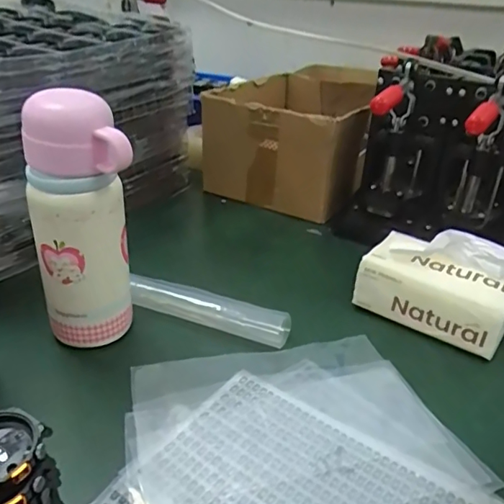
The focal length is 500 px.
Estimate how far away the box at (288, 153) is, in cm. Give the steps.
Edges: (202, 143), (366, 143)
Actual span ~ 26.6 cm
Span in pixels = 366 - 202 = 164 px
Depth = focal length * actual span / span in pixels = 500 * 26.6 / 164 = 81.1 cm
